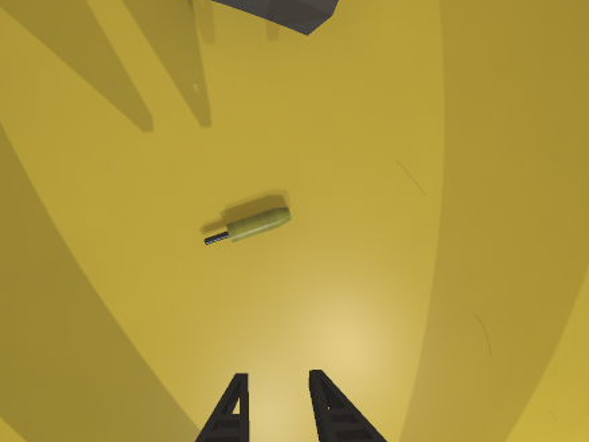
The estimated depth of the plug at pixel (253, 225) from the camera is 207 millimetres.
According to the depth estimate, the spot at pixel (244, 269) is 225 millimetres from the camera.
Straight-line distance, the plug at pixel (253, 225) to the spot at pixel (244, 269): 31 millimetres.
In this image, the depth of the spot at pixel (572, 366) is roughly 295 millimetres.
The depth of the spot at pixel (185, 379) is 242 millimetres.
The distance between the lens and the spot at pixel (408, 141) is 216 millimetres.
